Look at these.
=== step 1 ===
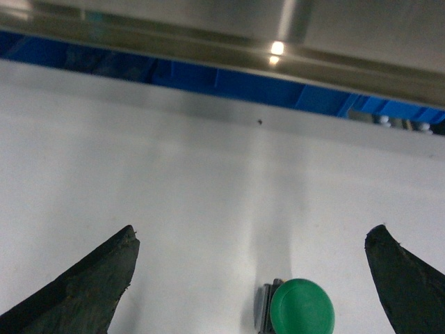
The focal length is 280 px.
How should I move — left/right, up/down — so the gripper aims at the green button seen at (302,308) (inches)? About 1.3 inches to the right and 3.1 inches down.
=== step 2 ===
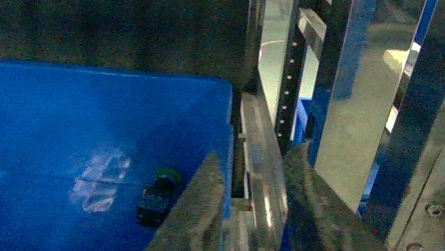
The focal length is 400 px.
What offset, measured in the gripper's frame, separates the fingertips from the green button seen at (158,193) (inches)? It needs 3.5 inches to the left, 12.5 inches down and 11.1 inches forward.
